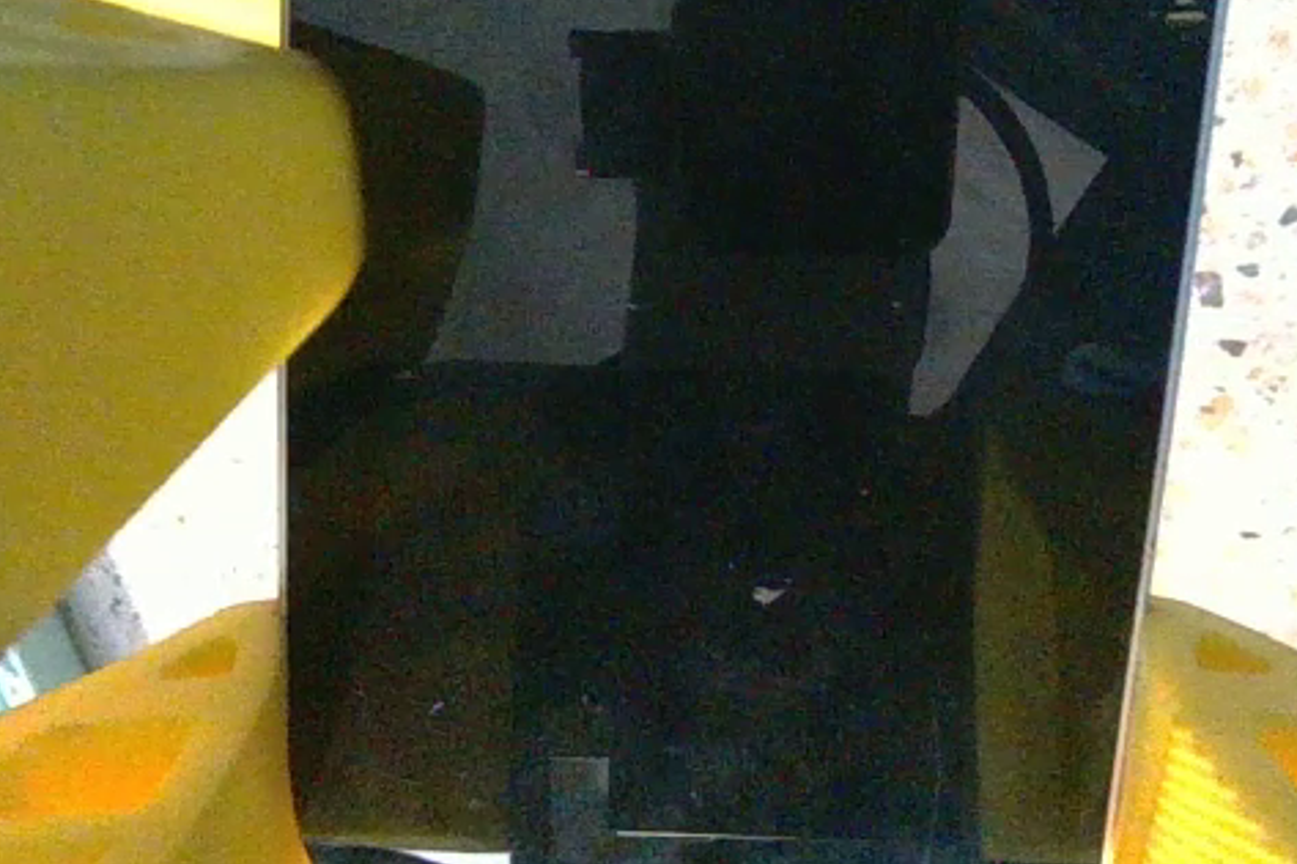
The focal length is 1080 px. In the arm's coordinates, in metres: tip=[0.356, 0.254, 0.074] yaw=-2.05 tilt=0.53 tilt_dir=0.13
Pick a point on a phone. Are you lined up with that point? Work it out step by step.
Phone: at (771, 72)
Where the gripper would land: (716, 675)
Gap right in the image ≈ 0.009 m
Gap up in the image ≈ 0.050 m
Image right, in the arm's axes = (cos(yaw), sin(yaw)) = (cos(-2.05), sin(-2.05)) = (-0.461, -0.887)
Image up, in the arm's axes = (-sin(yaw), cos(yaw)) = (0.887, -0.461)
Move = gap right * image right + gap up * image up = 0.009 * (-0.461, -0.887) + 0.050 * (0.887, -0.461) = (0.040, -0.031) m
New position = tip + move = (0.356, 0.254) + (0.040, -0.031) = (0.396, 0.223) m
Distance to move = sqrt(0.040^2 + (-0.031)^2) = 0.051 m
Lined up (within 0.02 m)? 0.051 >= 0.02, so no
